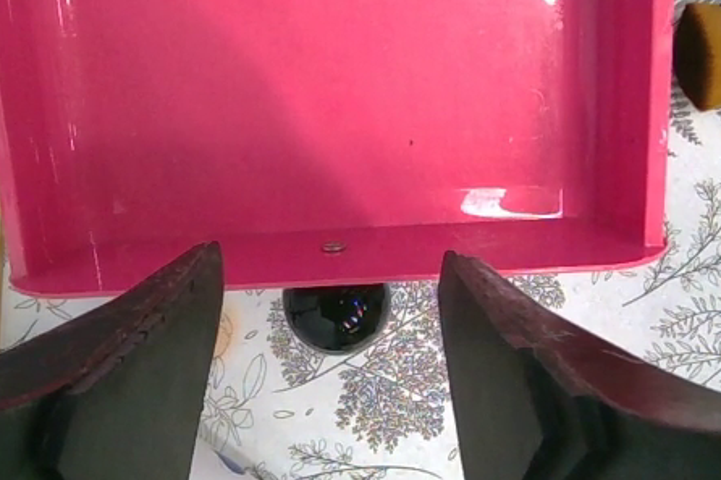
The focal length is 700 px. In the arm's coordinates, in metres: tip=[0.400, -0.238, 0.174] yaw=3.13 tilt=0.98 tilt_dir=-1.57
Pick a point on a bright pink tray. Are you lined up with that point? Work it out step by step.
Bright pink tray: at (325, 31)
Going straight down, the gripper lands at: (328, 269)
Gap right in the picture ≈ -0.002 m
Gap up in the picture ≈ 0.067 m
Picture right, in the arm's axes = (cos(yaw), sin(yaw)) = (cos(3.13), sin(3.13)) = (-1.000, 0.012)
Picture up, in the arm's axes = (-sin(yaw), cos(yaw)) = (-0.012, -1.000)
Move = gap right · picture right + gap up · picture up = -0.002 · (-1.000, 0.012) + 0.067 · (-0.012, -1.000) = (0.001, -0.067) m
Target = tip + move = (0.400, -0.238) + (0.001, -0.067) = (0.401, -0.305) m
Distance to move = √(0.001² + (-0.067)²) = 0.067 m
Lined up (within 0.02 m)? 0.067 ≥ 0.02, so no
